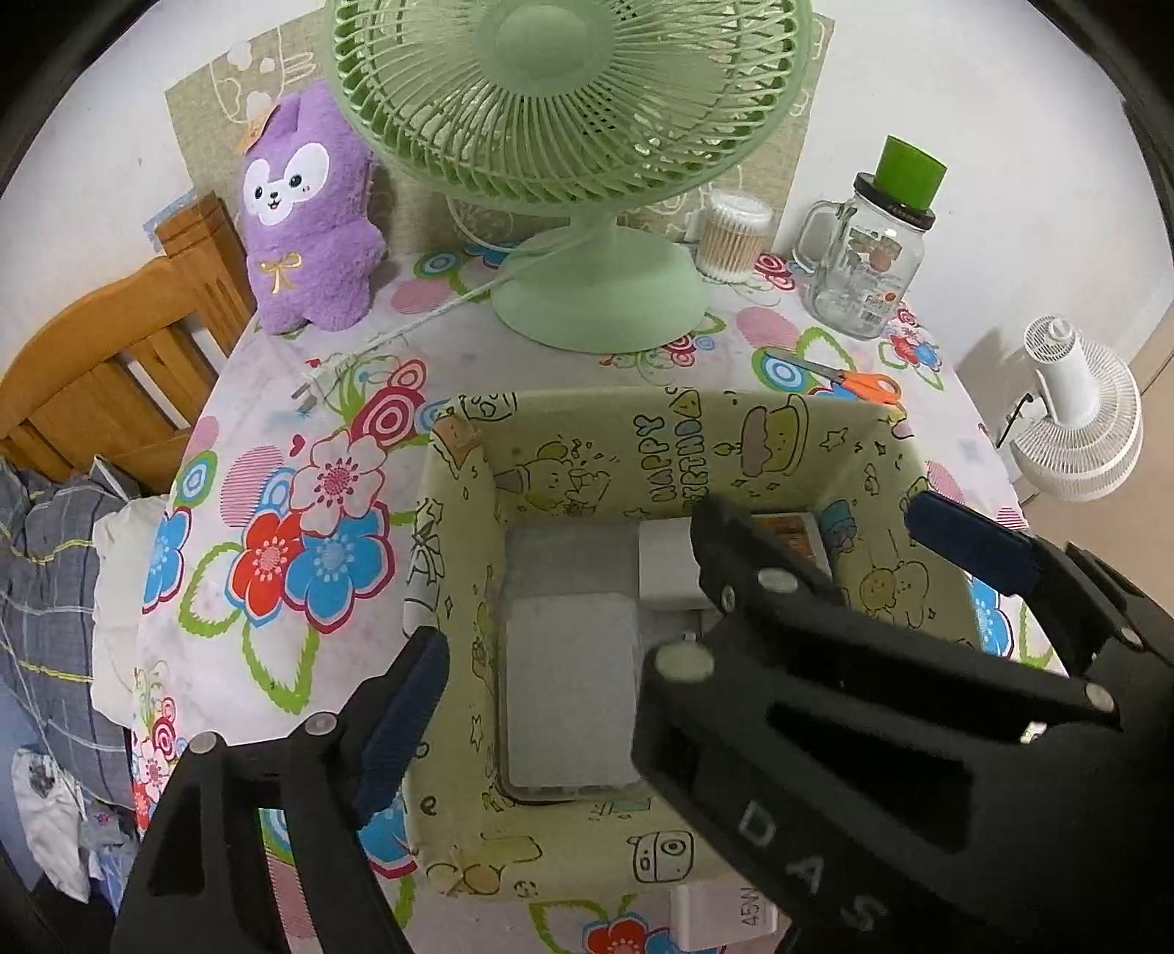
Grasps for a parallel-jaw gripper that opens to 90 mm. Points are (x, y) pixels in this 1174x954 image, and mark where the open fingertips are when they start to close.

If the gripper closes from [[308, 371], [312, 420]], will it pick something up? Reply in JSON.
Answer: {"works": false, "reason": "slips"}

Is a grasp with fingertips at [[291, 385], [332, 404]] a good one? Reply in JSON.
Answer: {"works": true}

